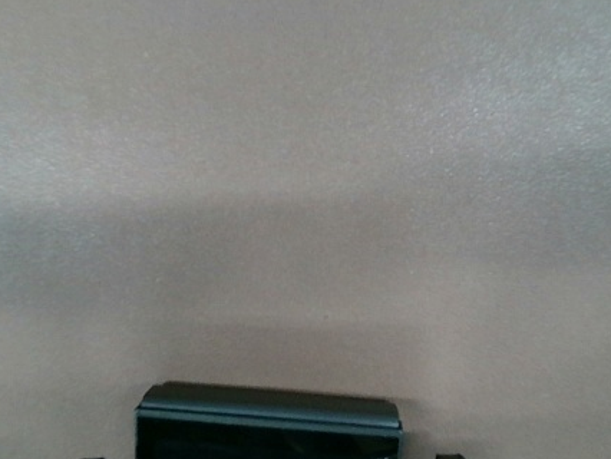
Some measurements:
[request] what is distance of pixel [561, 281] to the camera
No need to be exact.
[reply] I'd estimate 0.15 m.
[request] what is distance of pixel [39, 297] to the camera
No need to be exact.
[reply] I'd estimate 0.16 m.
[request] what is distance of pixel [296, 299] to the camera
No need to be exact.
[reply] I'd estimate 0.15 m.
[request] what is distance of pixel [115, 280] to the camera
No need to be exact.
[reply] I'd estimate 0.16 m.
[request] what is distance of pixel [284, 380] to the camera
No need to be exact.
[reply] I'd estimate 0.16 m.
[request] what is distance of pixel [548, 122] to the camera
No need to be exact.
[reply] I'd estimate 0.15 m.
